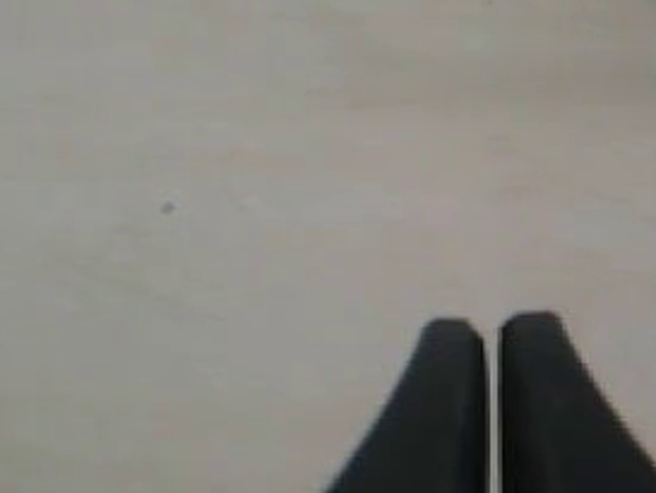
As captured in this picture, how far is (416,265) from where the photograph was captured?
0.371 metres

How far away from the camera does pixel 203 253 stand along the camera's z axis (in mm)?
386

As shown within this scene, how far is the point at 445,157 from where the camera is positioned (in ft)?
1.332

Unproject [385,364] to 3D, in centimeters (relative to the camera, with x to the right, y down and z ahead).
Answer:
(1.7, 3.3, 34.6)

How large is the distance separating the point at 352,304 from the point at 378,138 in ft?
0.252

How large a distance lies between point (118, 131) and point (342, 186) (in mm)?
88

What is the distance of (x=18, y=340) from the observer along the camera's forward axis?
371 millimetres

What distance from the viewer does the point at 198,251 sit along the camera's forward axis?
38.7 centimetres

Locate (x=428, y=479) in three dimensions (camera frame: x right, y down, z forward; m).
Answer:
(0.007, 0.016, 0.087)

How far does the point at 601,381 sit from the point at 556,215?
0.067m

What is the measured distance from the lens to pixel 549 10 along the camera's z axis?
462mm

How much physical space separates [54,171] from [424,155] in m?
0.126

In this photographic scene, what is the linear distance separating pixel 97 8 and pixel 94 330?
17.6cm

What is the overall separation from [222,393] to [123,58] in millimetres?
171

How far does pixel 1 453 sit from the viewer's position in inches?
13.51

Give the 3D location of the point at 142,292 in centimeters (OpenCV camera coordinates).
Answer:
(-5.5, 1.3, 37.8)

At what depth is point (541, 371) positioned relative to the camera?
0.104 m

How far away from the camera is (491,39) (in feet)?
1.480
